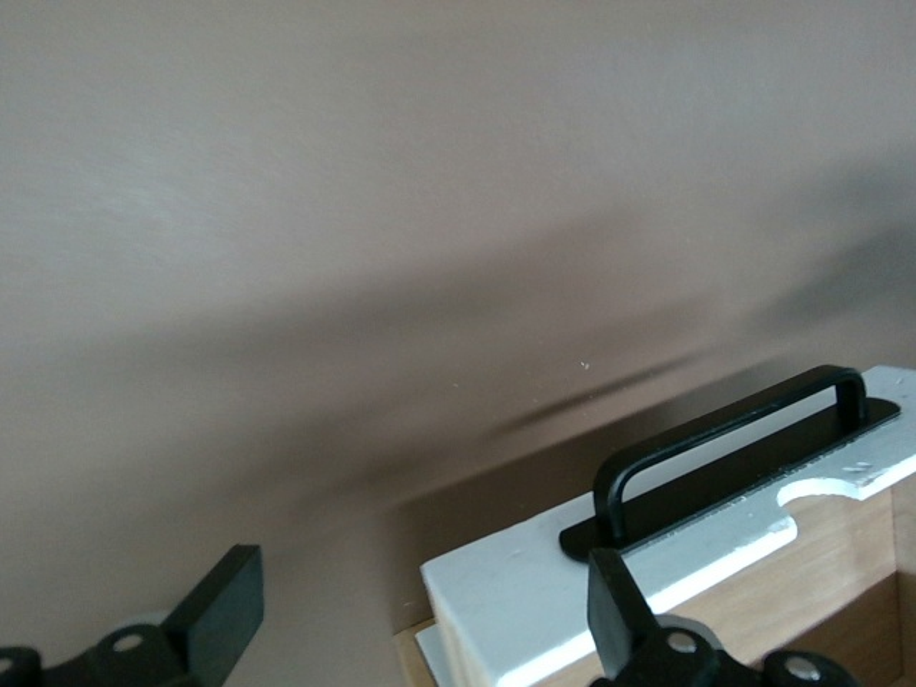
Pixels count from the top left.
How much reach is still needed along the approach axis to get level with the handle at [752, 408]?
10.9 cm
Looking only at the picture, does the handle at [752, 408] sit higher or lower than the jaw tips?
higher
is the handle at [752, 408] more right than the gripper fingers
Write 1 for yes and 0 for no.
1
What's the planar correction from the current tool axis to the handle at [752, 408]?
right 15.2 cm / up 2.4 cm
